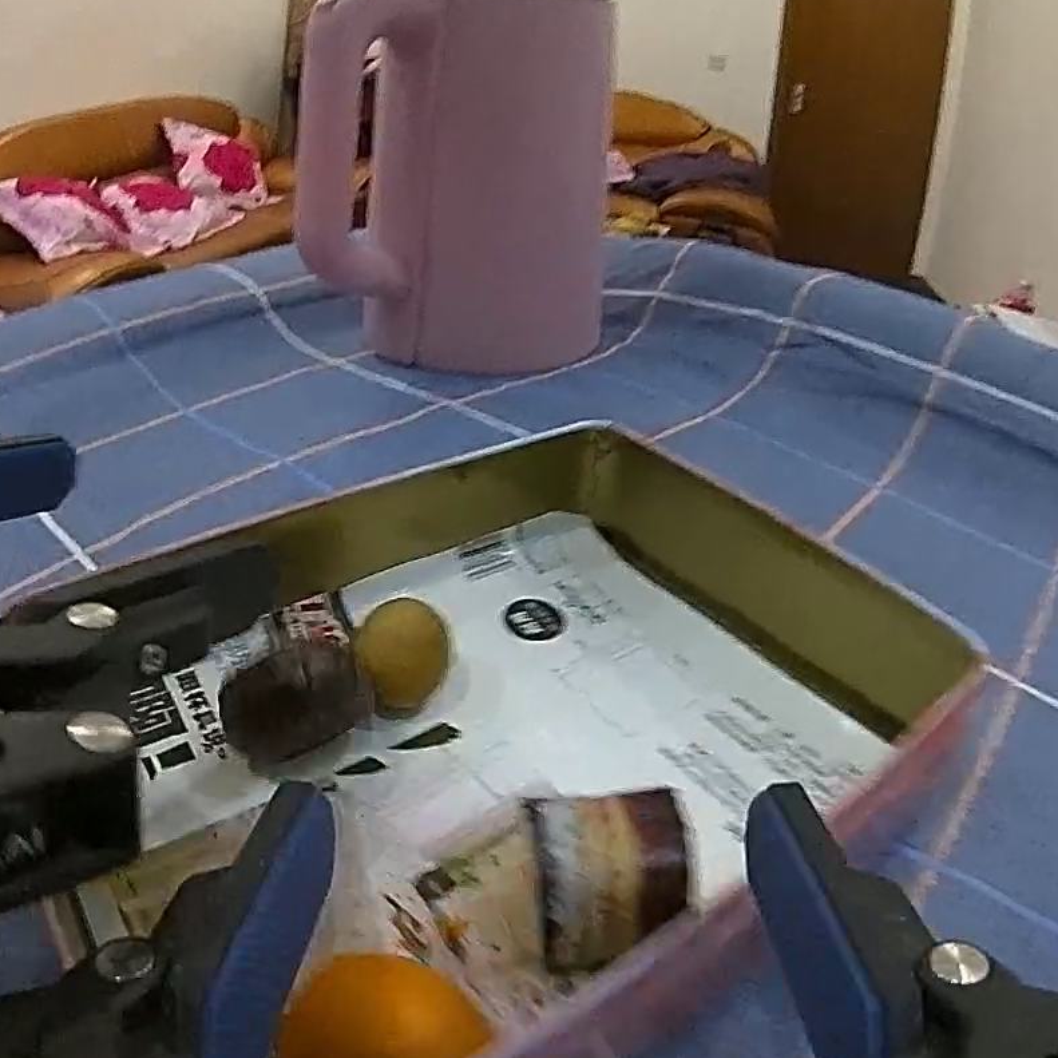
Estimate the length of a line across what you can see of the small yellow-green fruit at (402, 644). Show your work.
Physical size: about 2.9 cm
Endpoints: (388, 601), (424, 708)
Apparent size = sqrt((424 - 388)^2 + (708 - 601)^2) = 113 px
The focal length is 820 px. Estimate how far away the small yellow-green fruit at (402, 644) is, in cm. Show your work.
Depth = focal length * physical size / apparent size = 820 * 2.9 / 113 = 21.0 cm
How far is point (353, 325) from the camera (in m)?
0.46
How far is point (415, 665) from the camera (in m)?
0.20
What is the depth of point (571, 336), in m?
0.43
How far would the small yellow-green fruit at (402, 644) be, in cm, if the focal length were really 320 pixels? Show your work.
Depth = focal length * physical size / apparent size = 320 * 2.9 / 113 = 8.2 cm
